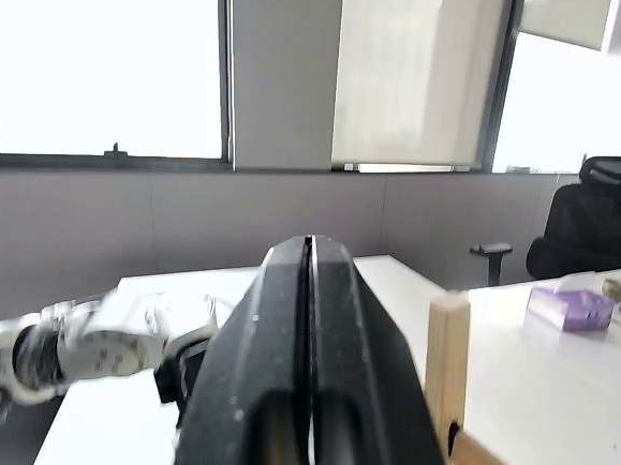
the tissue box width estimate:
8.2 cm
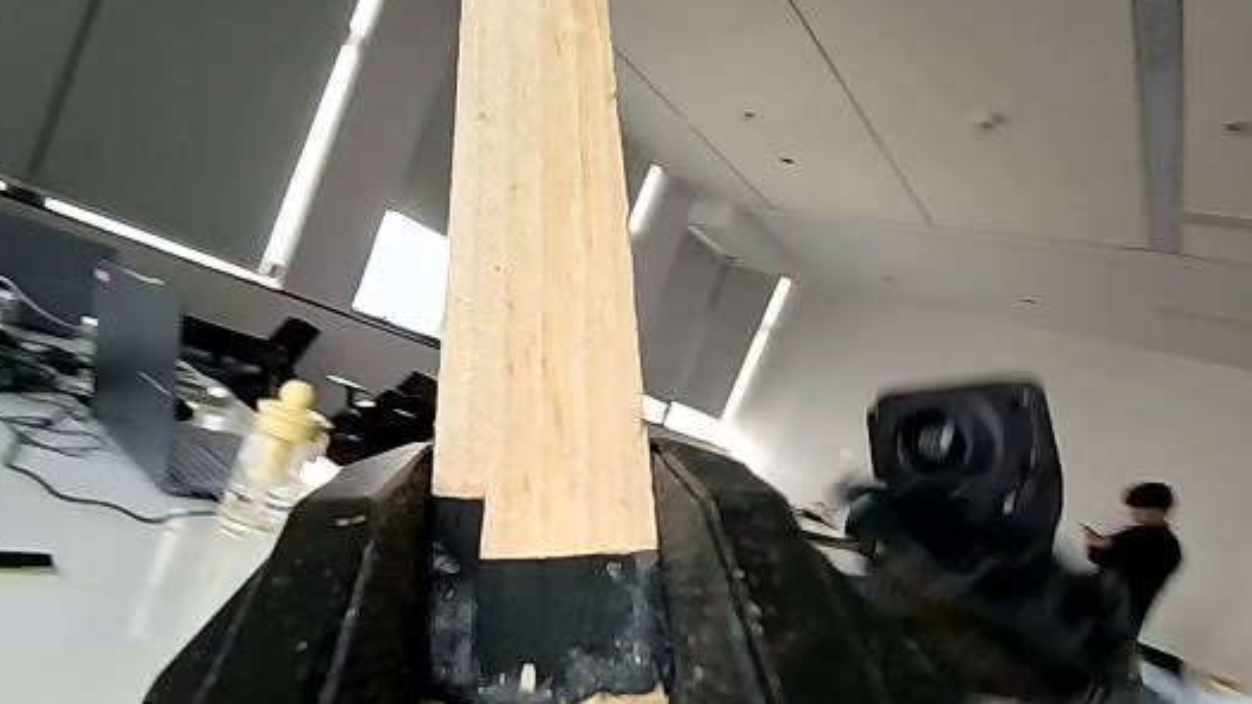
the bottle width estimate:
7.0 cm
